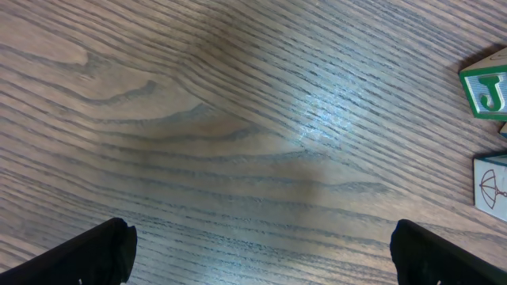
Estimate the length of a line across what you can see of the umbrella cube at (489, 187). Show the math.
Actual size ~ 3.3 cm
Opposite edges: (489, 156), (489, 214)
Size in the image = 214 - 156 = 58 px
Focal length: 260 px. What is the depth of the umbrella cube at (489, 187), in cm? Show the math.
Distance from the camera = focal length * actual size / size in the image = 260 * 3.3 / 58 = 14.8 cm
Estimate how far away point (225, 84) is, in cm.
14.3
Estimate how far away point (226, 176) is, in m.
0.151
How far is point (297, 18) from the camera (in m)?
0.138
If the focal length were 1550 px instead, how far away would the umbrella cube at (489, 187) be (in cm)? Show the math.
Distance from the camera = focal length * actual size / size in the image = 1550 * 3.3 / 58 = 88.2 cm
